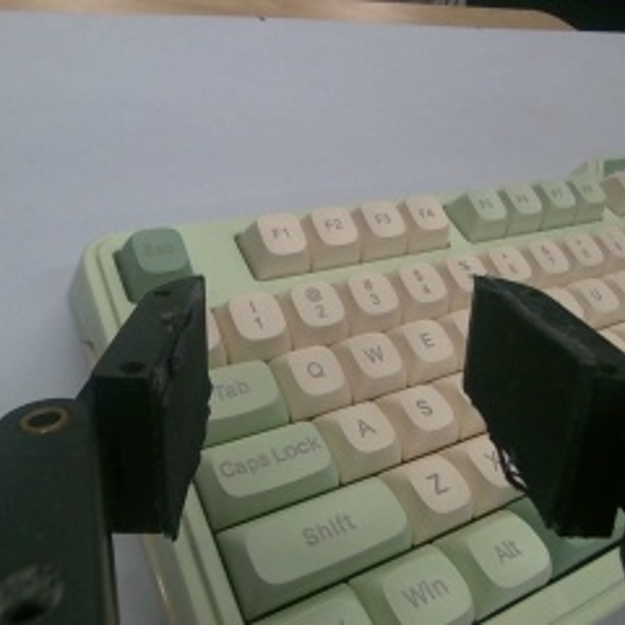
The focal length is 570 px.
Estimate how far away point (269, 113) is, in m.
0.299
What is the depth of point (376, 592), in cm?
11.4
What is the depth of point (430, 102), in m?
0.350
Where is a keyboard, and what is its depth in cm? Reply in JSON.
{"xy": [360, 522], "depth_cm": 12.2}
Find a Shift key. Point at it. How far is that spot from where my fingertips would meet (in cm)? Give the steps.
Where the fingertips would meet: at (331, 322), depth ≈ 11.2 cm
Shift key: at (303, 548), depth ≈ 11.5 cm
Ahead = object depth − fingertip depth = 11.5 − 11.2 = 0.3 cm
Right of the fingertips ≈ -0.5 cm
Down from the fingertips ≈ 4.6 cm
Straight-line distance = √(ahead² + right² + down²) = √(0.3² + (-0.5)² + 4.6²) = 4.6 cm
